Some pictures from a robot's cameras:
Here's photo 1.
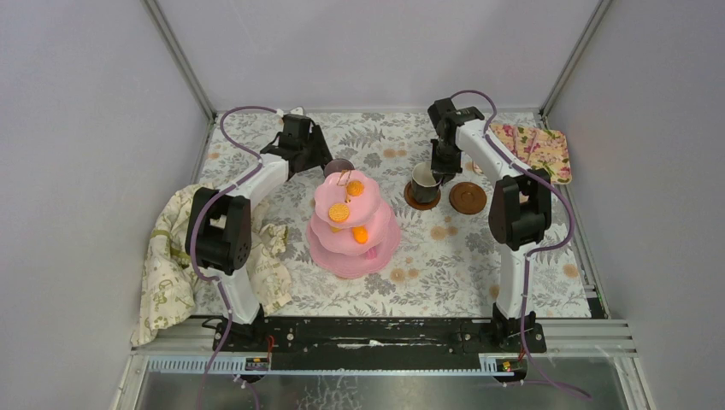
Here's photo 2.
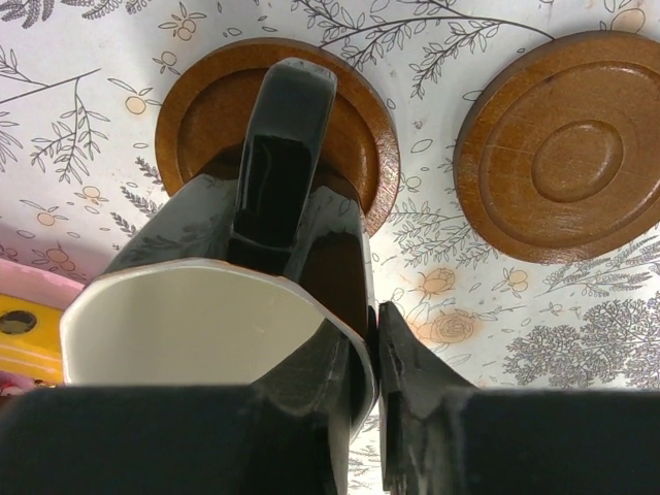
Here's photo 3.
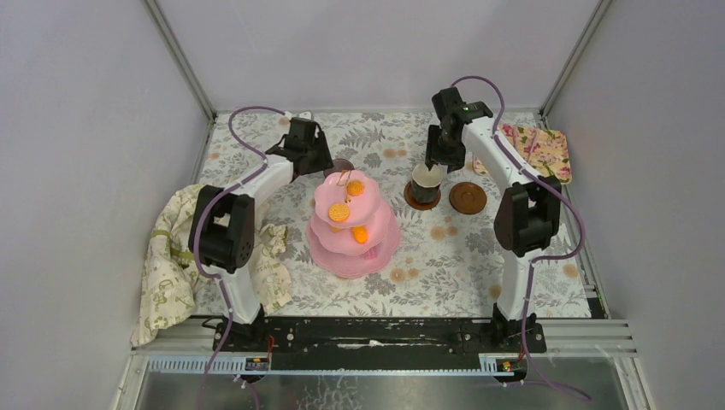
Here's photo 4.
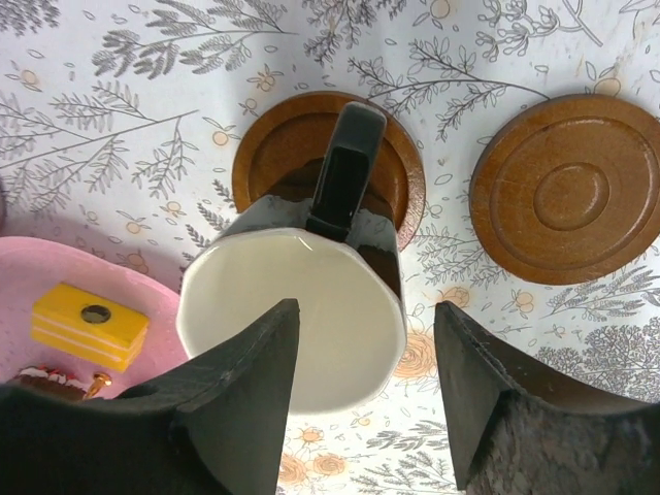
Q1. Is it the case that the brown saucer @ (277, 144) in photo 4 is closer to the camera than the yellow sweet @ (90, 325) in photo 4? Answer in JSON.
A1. {"result": true}

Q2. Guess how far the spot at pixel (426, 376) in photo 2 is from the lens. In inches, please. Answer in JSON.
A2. {"result_in": 3.2}

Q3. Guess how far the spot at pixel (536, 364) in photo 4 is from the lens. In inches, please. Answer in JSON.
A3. {"result_in": 3.3}

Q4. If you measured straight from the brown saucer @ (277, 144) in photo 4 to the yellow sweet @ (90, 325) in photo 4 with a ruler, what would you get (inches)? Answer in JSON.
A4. {"result_in": 6.8}

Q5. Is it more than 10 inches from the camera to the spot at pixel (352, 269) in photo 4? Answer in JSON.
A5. {"result": false}

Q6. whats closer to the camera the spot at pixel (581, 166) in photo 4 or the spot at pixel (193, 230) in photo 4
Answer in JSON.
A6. {"result": "spot at pixel (581, 166) in photo 4"}

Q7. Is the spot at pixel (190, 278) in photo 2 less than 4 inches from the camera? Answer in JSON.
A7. {"result": false}

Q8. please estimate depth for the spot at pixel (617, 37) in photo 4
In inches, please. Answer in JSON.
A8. {"result_in": 8.0}

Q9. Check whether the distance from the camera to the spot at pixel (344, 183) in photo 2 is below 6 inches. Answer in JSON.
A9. {"result": false}

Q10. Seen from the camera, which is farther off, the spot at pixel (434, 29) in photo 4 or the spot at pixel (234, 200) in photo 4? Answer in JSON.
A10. {"result": "spot at pixel (234, 200) in photo 4"}

